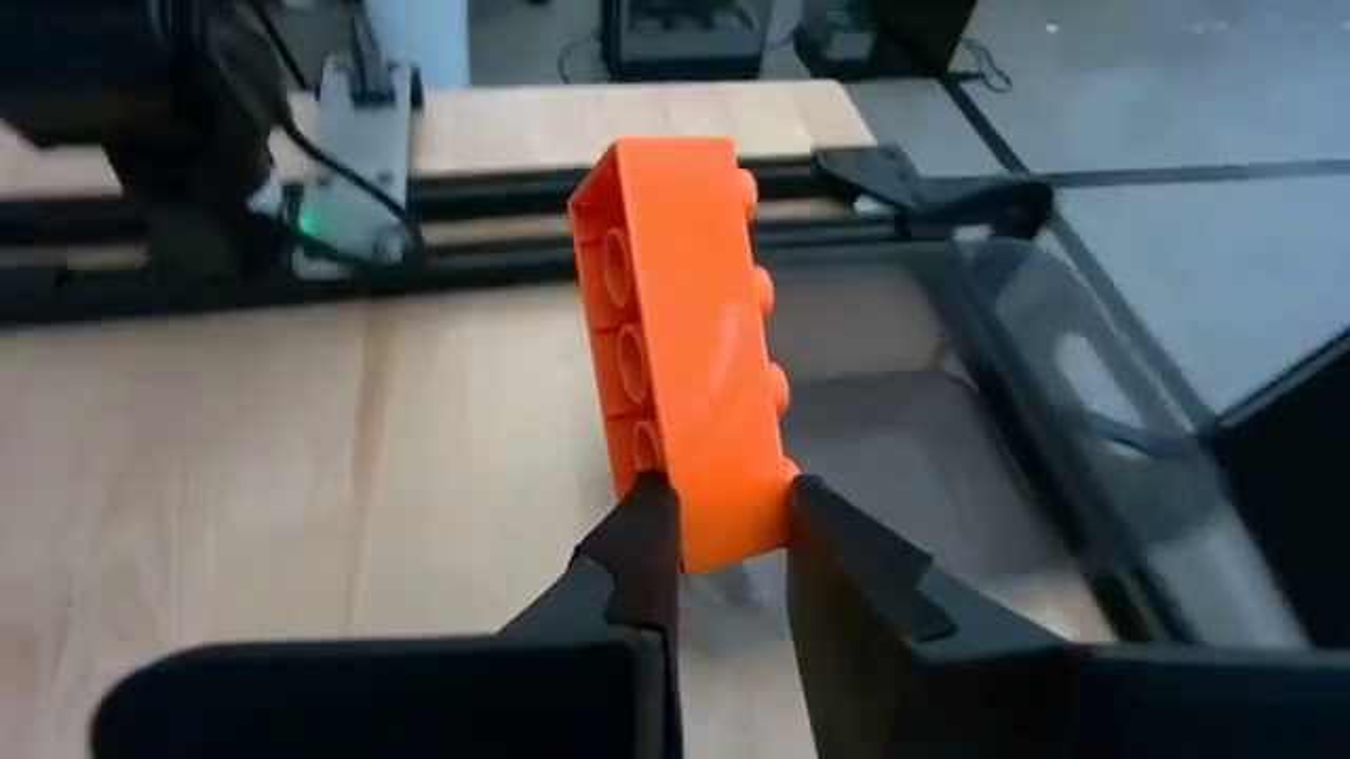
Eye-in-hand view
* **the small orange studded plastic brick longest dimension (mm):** 64
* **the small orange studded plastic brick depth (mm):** 100
